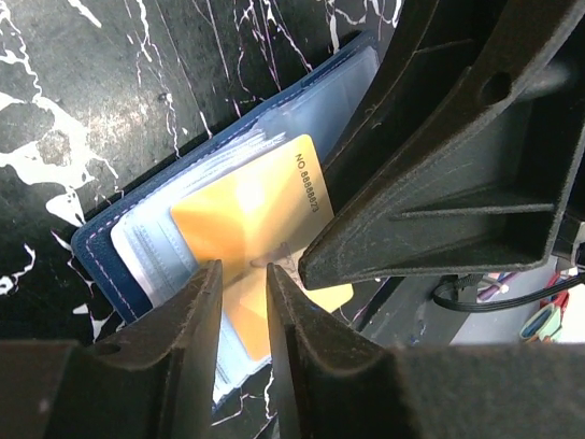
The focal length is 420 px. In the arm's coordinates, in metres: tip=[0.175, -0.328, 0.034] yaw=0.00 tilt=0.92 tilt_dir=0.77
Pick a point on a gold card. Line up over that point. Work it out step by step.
Gold card: pixel (257, 216)
Where the gripper would land: (230, 266)
Gap right in the picture ≈ 0.008 m
Gap up in the picture ≈ 0.018 m
Picture right, in the arm's axes = (cos(yaw), sin(yaw)) = (cos(0.00), sin(0.00)) = (1.000, 0.000)
Picture up, in the arm's axes = (-sin(yaw), cos(yaw)) = (0.000, 1.000)
Move = gap right × picture right + gap up × picture up = 0.008 × (1.000, 0.000) + 0.018 × (0.000, 1.000) = (0.008, 0.018) m
Goal = tip + move = (0.175, -0.328) + (0.008, 0.018) = (0.183, -0.310) m
Length of the move = √(0.008² + 0.018²) = 0.01970 m
Lined up to begin with (within 0.02 m)? 0.01970 < 0.02, so yes
